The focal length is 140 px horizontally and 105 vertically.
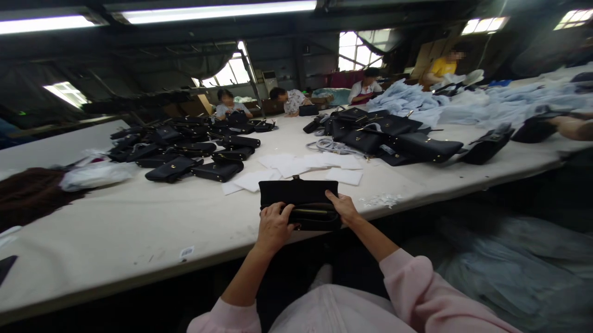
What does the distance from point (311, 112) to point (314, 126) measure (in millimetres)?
658

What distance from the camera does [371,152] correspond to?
32.41 inches

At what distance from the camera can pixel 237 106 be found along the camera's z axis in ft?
6.252

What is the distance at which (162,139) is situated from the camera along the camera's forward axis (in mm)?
1161

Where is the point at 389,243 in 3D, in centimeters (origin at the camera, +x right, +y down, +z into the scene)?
(20.0, 22.7, 31.5)

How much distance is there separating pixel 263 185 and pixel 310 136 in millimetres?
844

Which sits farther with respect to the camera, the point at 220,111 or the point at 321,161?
the point at 220,111

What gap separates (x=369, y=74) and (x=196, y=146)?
2287 mm

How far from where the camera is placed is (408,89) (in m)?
1.213

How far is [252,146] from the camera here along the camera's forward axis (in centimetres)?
100.5

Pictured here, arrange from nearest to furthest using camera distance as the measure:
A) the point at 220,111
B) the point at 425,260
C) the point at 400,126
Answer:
1. the point at 425,260
2. the point at 400,126
3. the point at 220,111

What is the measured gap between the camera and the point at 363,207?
529 mm

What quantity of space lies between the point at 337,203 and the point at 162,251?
2.005ft

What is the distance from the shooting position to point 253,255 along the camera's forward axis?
0.298 meters

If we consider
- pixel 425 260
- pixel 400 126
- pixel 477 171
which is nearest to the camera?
pixel 425 260

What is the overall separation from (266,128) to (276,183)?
3.613 ft

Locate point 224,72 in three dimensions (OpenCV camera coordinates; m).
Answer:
(-2.585, -4.334, 5.090)

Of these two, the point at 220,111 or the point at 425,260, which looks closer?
the point at 425,260

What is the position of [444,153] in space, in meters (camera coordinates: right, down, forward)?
(0.611, -0.065, 0.600)

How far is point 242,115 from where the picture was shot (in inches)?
67.36

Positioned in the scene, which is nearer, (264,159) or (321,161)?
(321,161)

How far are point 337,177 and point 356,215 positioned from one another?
0.327 meters

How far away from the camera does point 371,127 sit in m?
0.854
